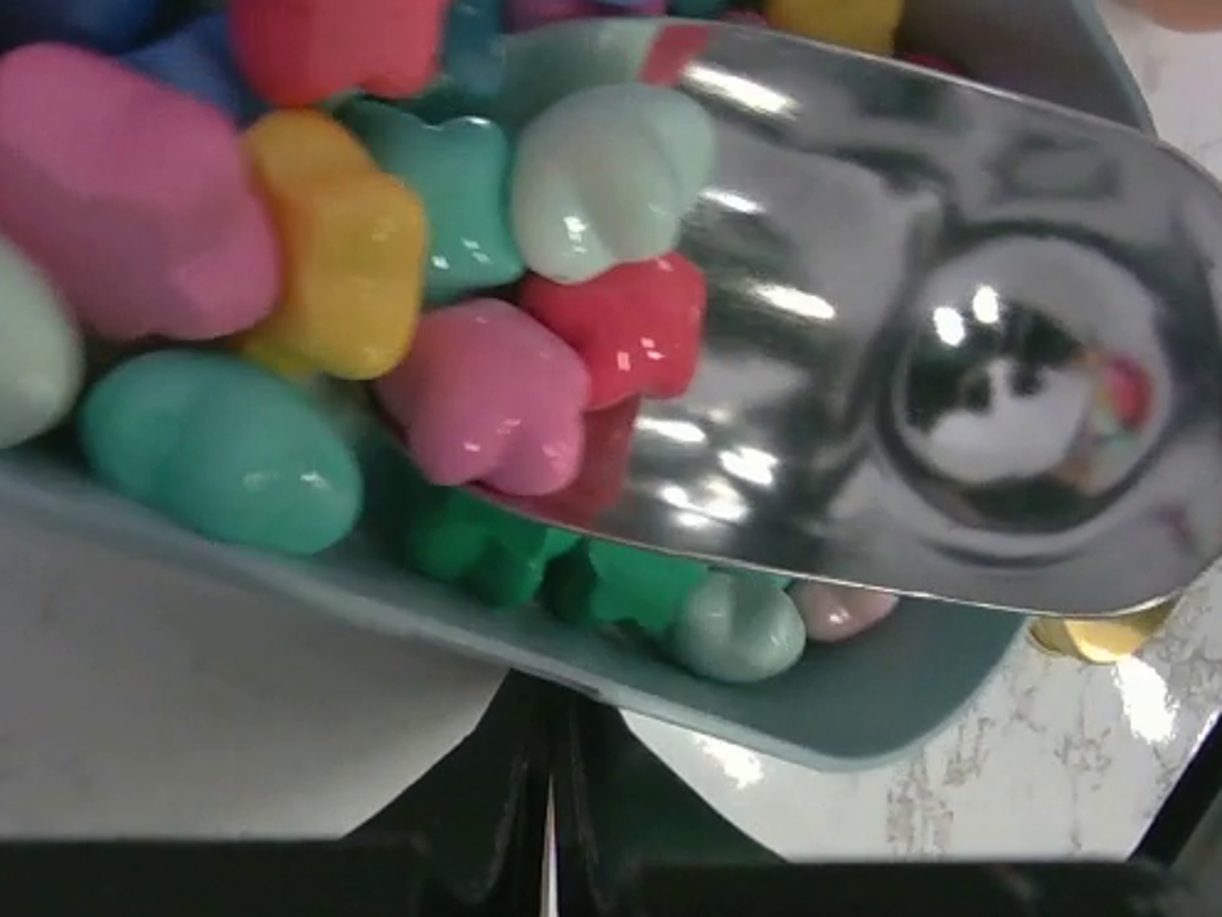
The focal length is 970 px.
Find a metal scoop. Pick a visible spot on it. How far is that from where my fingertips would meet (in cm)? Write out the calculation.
Where the fingertips would meet: pixel (553, 672), depth ≈ 14.9 cm
Metal scoop: pixel (996, 380), depth ≈ 12.1 cm
Forward = object depth - fingertip depth = 12.1 - 14.9 = -2.8 cm
Right of the fingertips ≈ 5.6 cm
Down from the fingertips ≈ -4.0 cm
Distance = √(forward² + right² + down²) = √((-2.8)² + 5.6² + (-4.0)²) = 7.4 cm
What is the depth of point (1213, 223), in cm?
11.4
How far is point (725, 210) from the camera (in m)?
0.109
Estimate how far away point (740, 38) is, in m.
0.102
